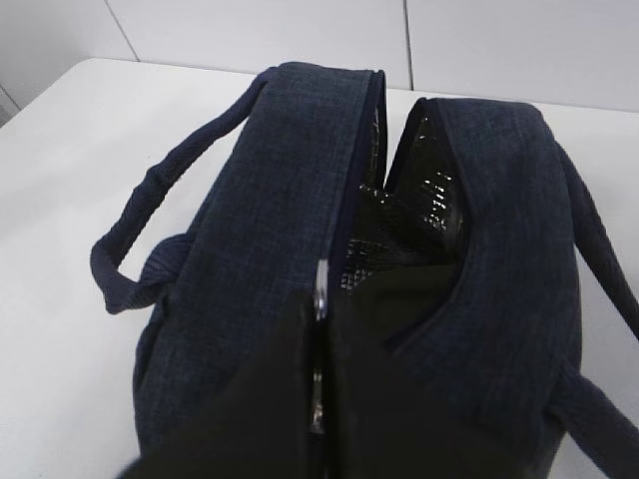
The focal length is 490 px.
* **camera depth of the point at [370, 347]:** 90 mm
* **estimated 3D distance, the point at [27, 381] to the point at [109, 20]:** 471 mm
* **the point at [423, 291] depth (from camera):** 348 mm
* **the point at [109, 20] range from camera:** 651 mm
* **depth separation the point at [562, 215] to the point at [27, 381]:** 208 mm
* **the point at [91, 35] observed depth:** 693 mm
